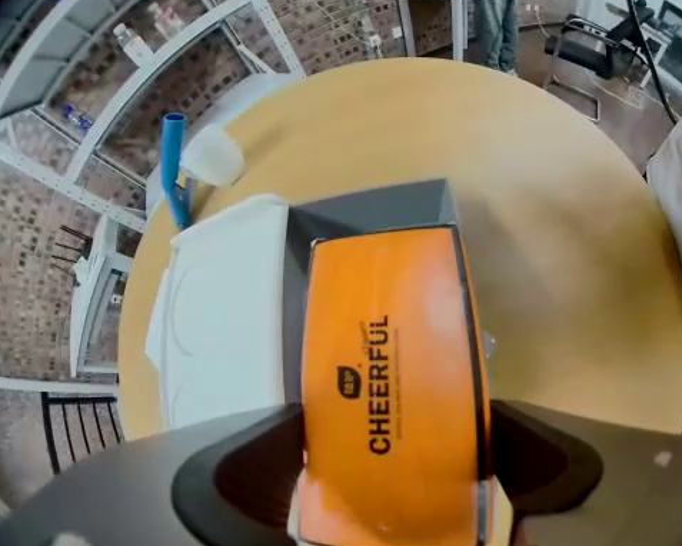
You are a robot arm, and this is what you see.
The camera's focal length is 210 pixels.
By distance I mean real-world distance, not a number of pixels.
pixel [468, 386] distance from pixel [425, 136]	26.0 centimeters
depth at the orange tissue pack at [392, 396]	8.0 centimeters
